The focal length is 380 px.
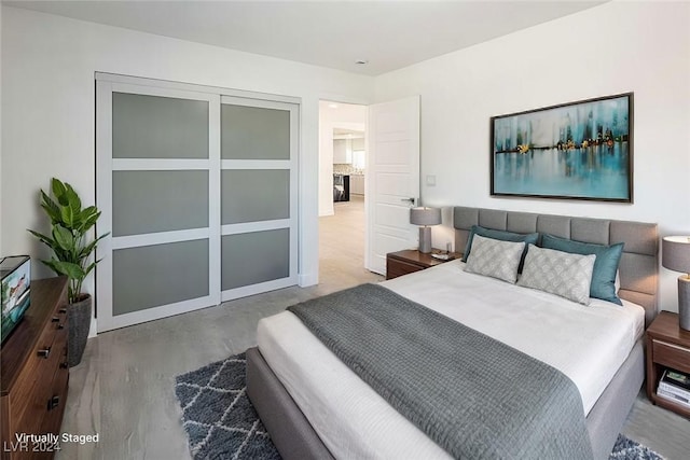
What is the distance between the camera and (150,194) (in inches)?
136

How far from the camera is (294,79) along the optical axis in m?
4.20

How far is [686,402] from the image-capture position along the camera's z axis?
2.12m

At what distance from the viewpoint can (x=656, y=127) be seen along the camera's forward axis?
2.56 m

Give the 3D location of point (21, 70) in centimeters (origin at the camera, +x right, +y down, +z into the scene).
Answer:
(-240, -118, 280)

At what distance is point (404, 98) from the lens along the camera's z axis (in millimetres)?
4387

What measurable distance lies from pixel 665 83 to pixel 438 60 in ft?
6.80

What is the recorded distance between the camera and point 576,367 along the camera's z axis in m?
1.69

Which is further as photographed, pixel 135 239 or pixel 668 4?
pixel 135 239

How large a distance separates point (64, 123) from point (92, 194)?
22.9 inches

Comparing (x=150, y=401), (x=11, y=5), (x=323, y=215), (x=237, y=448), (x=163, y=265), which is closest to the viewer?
(x=237, y=448)

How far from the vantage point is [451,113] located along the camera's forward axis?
13.0ft

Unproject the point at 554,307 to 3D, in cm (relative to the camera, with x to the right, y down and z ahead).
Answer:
(132, 49, 237)

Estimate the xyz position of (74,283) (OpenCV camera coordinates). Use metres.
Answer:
(-2.13, 0.42, 2.97)

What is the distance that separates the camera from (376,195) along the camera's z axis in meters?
4.89

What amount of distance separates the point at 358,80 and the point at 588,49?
255 cm

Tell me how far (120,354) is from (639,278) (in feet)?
12.6

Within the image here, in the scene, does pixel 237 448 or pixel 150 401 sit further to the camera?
pixel 150 401

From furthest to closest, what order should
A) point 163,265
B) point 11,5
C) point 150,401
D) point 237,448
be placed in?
1. point 163,265
2. point 11,5
3. point 150,401
4. point 237,448

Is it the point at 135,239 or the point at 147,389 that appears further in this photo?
the point at 135,239

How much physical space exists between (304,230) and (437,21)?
2.53 metres

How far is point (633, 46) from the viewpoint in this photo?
8.61 ft

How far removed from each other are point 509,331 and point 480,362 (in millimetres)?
463
